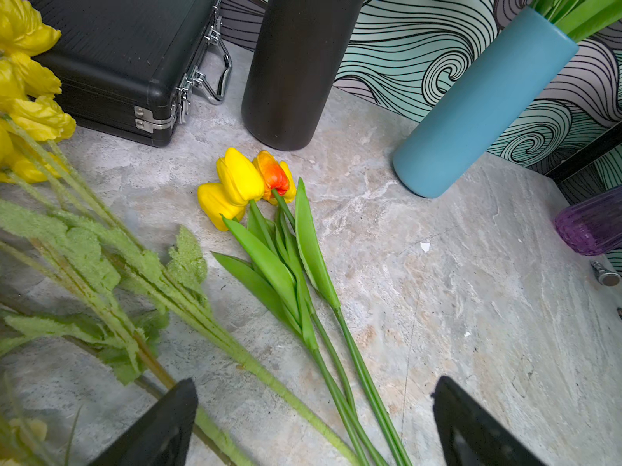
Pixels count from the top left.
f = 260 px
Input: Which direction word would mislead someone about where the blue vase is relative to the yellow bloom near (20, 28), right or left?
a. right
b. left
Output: b
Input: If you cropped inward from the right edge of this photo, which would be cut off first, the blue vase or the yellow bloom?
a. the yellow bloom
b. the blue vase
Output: b
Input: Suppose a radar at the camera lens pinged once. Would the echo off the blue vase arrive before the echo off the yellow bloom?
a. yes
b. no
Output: b
